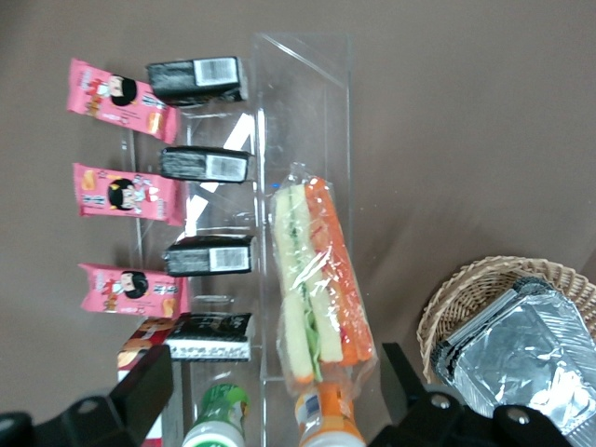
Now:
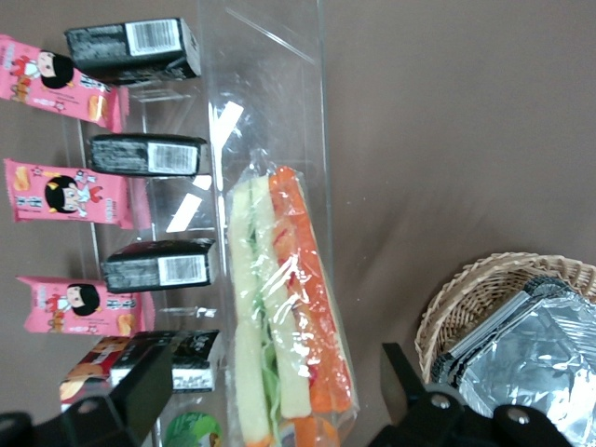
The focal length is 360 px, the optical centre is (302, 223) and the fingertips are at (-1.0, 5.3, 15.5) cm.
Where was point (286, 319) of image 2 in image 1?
[323, 294]
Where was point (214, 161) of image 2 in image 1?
[260, 171]
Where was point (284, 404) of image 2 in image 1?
[323, 353]
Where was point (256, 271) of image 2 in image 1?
[298, 258]
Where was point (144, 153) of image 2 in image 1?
[203, 163]
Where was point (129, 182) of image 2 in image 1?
[178, 186]
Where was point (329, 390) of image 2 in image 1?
[355, 345]
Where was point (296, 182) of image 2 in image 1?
[327, 190]
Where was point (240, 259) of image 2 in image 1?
[285, 248]
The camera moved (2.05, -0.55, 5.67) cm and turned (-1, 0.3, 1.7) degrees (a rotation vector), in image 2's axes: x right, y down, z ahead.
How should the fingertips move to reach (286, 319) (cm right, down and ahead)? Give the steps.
In image 1: (323, 294)
Lens distortion: small
Corrected for the turn = (323, 294) rotated by (1, -0.3, -1.7) degrees = (323, 287)
Parallax in x = 323 - 286 = 37 px
Pixels from centre = 323 - 302 = 21 px
Depth = (focal length × move right - pixels from centre × move ahead) / parallax = (360 × 2.05 - 21 × 5.67) / 37 = (738 - 119.07) / 37 = 618.93 / 37 = 16.7 cm
Right of the camera = (x - centre x) × depth / focal length = (286 - 302) × 16.7 / 360 = -0.7 cm
Down from the camera = (y - centre y) × depth / focal length = (319 - 223) × 16.7 / 360 = 4.5 cm
From the fingertips = (right, down, depth) - fingertips = (-0.7, 4.5, 16.7) - (-1.0, 5.3, 15.5) = (0.3, -0.8, 1.2) cm
If I closed now, would that point be between the fingertips? maybe
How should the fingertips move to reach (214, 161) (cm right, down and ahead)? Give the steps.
In image 1: (260, 171)
Lens distortion: small
Corrected for the turn = (260, 171) rotated by (1, -0.3, -1.7) degrees = (256, 166)
Parallax in x = 256 - 214 = 42 px
Pixels from centre = 256 - 302 = -46 px
Depth = (focal length × move right - pixels from centre × move ahead) / parallax = (360 × 2.05 - (-46) × 5.67) / 42 = (738 - (-260.82)) / 42 = 998.82 / 42 = 23.8 cm
Right of the camera = (x - centre x) × depth / focal length = (214 - 302) × 23.8 / 360 = -5.8 cm
Down from the camera = (y - centre y) × depth / focal length = (161 - 223) × 23.8 / 360 = -4.1 cm
From the fingertips = (right, down, depth) - fingertips = (-5.8, -4.1, 23.8) - (-1.0, 5.3, 15.5) = (-4.8, -9.4, 8.3) cm
If I closed now, would that point be between the fingertips? no
